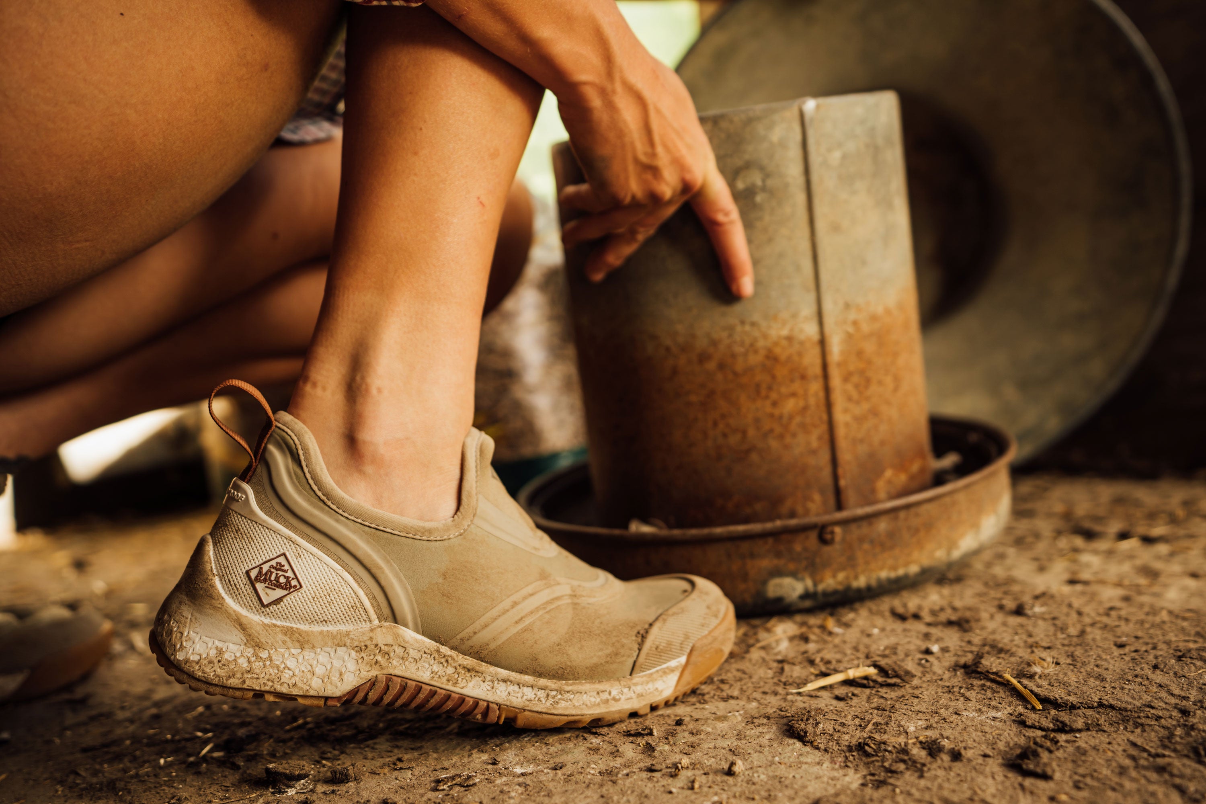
camera to the straw piece on ground at (x=837, y=679) distance pls
Use a full sentence. -> The estimated depth of the straw piece on ground at (x=837, y=679) from the camera is 60.6 centimeters.
How long would the shoe pull tab loop at (x=239, y=437) be if I held it up to a ruler? Use a full sentence. -> Along its longest axis, the shoe pull tab loop at (x=239, y=437) measures 4.4 centimeters.
Check the length of the beige slip-on shoe at (x=425, y=605). Use a full sentence. -> End to end, the beige slip-on shoe at (x=425, y=605) spans about 25.2 centimeters.
Please compute the straight-line distance between the shoe pull tab loop at (x=239, y=437) and the beige slip-on shoe at (x=425, y=605). Use a full sentence. -> In the real scene, the shoe pull tab loop at (x=239, y=437) and the beige slip-on shoe at (x=425, y=605) are separated by 11.7 centimeters, point to point.
Width across the straw piece on ground at (x=837, y=679), please. Use a full sentence. -> Width-wise, the straw piece on ground at (x=837, y=679) comes in at 0.5 centimeters.
